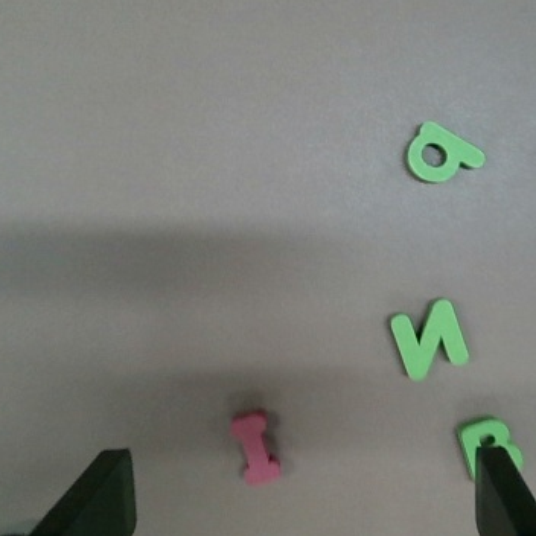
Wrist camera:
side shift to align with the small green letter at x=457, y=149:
right: 6.2 centimeters
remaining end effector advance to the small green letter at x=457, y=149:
11.0 centimeters
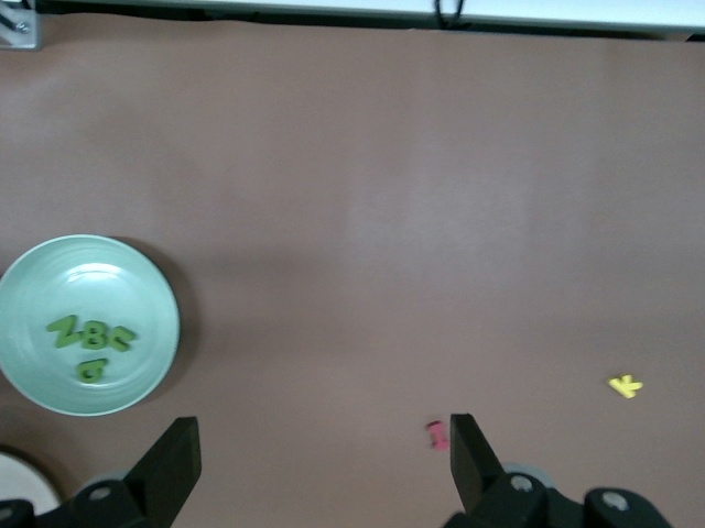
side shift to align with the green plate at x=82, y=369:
left: 29.2 centimeters
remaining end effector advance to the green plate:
30.4 centimeters
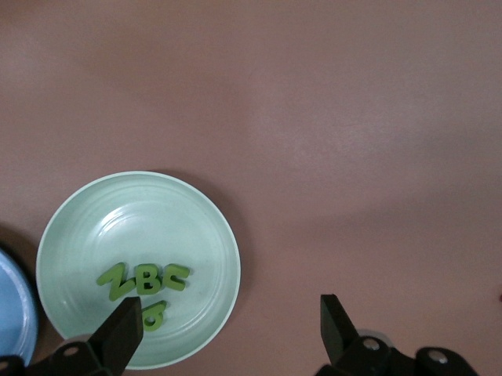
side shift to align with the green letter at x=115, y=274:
left: 12.9 centimeters
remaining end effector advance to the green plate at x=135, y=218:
15.5 centimeters
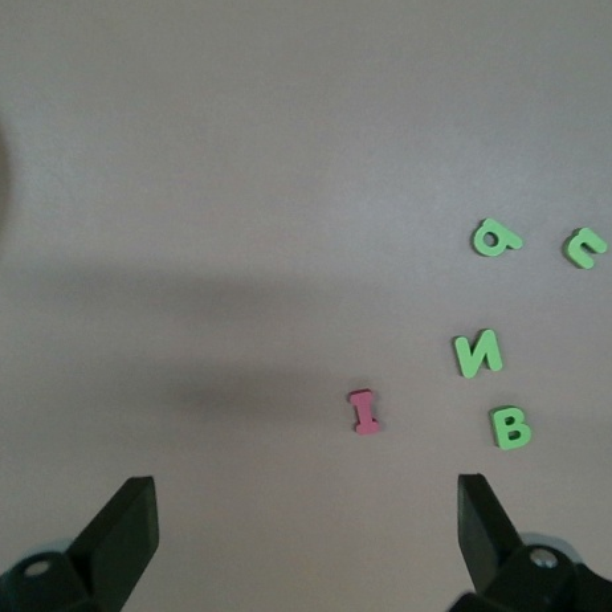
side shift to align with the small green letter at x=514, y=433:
right: 14.3 centimeters
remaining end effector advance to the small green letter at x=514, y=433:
21.4 centimeters
